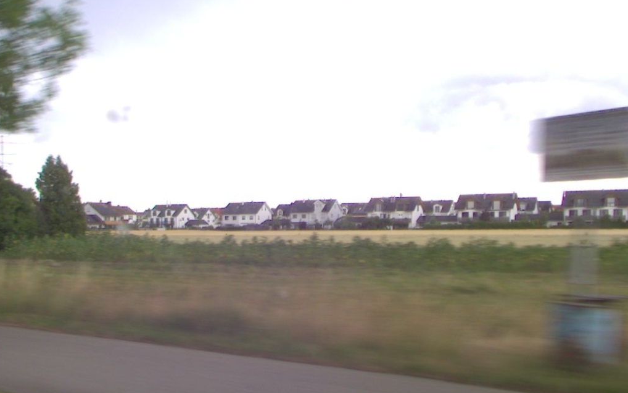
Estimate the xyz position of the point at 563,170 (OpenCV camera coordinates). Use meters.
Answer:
(2.74, -0.26, 6.99)

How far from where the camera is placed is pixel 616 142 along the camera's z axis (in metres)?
6.65

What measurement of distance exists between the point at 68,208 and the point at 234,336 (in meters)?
42.6

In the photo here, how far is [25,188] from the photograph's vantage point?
42482 millimetres

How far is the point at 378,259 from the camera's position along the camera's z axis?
26988 mm

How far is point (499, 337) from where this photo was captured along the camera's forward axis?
8661mm

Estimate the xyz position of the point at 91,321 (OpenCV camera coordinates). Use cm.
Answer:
(-383, 206, 1003)

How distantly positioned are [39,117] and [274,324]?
15.1ft

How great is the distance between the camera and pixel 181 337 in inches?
337

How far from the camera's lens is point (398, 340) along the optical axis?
7549 millimetres

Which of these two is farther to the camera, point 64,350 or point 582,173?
point 64,350

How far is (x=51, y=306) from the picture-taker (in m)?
10.8

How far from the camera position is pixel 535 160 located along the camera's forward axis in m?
7.16

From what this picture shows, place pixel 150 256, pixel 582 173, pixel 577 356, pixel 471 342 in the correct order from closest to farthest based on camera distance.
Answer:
pixel 577 356, pixel 582 173, pixel 471 342, pixel 150 256

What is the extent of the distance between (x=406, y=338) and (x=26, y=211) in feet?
135

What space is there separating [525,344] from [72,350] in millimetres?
6222

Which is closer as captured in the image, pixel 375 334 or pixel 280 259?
pixel 375 334

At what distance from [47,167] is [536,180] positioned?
4640 centimetres

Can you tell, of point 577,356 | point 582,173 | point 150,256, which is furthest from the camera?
point 150,256

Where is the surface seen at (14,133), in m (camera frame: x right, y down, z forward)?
(-4.63, -0.94, 9.10)

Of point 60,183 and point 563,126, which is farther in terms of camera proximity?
point 60,183

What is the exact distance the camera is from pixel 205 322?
8.95m

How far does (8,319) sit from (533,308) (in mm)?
9328
